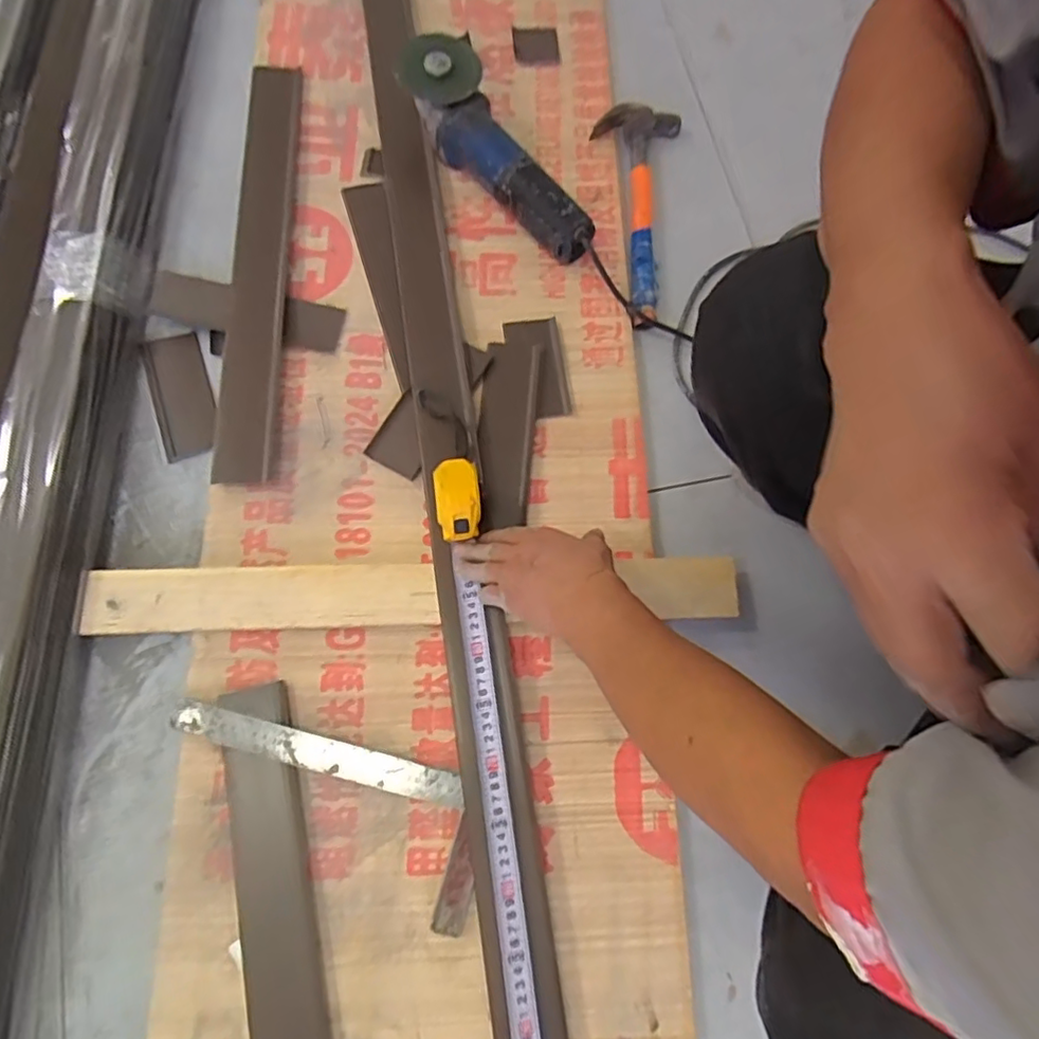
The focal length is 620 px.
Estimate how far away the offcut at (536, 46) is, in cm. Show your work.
Opposite edges: (513, 46), (559, 46)
Actual size ≈ 6.0 cm
Size in the image = 559 - 513 = 46 px
Depth = focal length * actual size / size in the image = 620 * 6.0 / 46 = 80.9 cm
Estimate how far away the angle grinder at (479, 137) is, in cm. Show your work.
Opposite edges: (413, 37), (568, 263)
Actual size ≈ 30.6 cm
Size in the image = sqrt((568 - 413)^2 + (263 - 37)^2) = 274 px
Depth = focal length * actual size / size in the image = 620 * 30.6 / 274 = 69.2 cm
